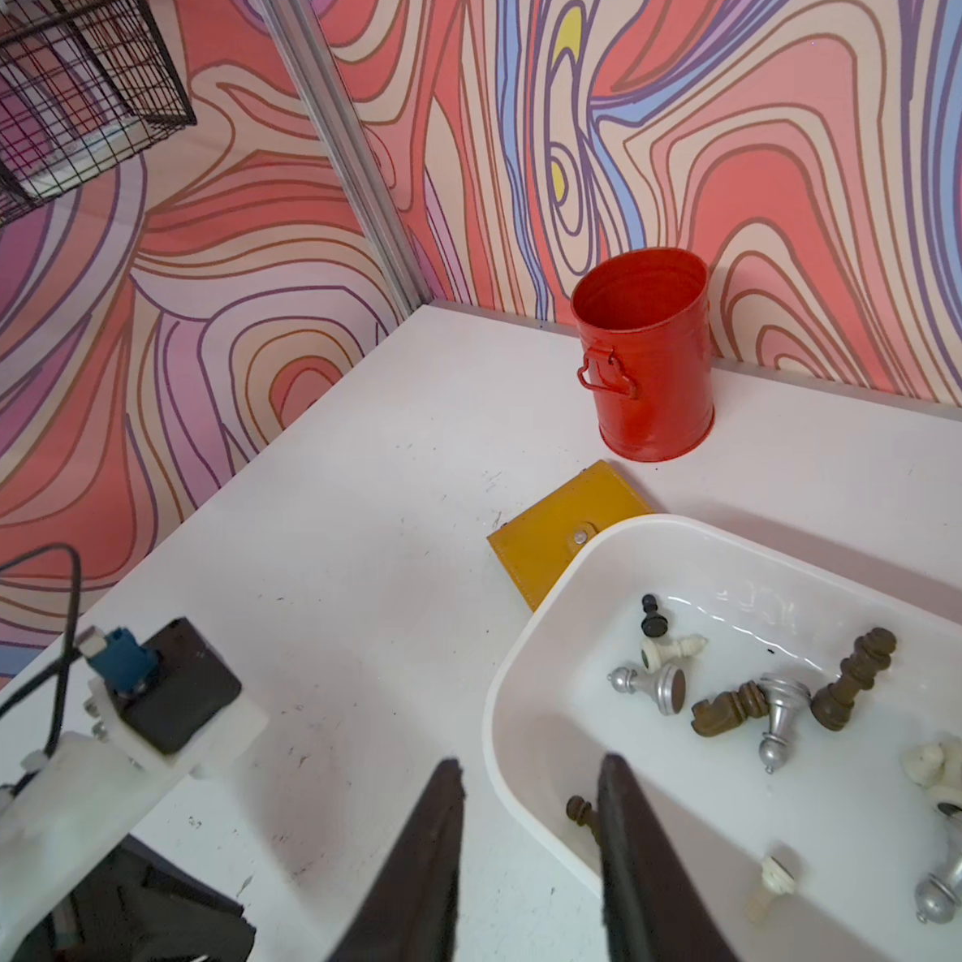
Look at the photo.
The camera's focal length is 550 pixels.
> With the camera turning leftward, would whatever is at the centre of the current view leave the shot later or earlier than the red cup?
later
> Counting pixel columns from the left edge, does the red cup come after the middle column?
yes
